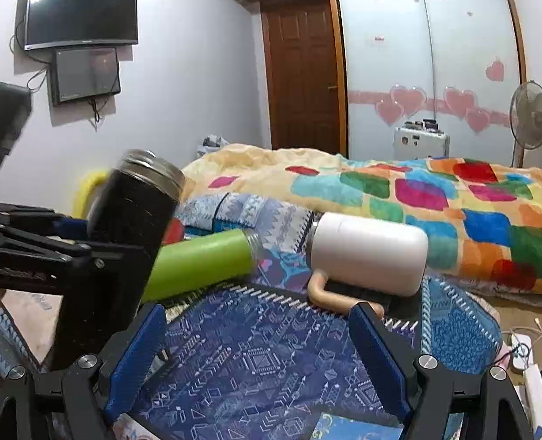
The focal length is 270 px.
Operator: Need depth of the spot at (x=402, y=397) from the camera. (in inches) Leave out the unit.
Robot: 2.3
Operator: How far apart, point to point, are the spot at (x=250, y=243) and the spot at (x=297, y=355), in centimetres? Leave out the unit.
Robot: 15.6
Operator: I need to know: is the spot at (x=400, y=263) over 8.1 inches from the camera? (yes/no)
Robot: yes
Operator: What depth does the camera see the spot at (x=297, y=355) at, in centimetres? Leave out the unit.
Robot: 23.2
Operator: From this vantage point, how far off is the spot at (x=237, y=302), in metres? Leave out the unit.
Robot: 0.310
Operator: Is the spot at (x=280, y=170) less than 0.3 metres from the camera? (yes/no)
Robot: no
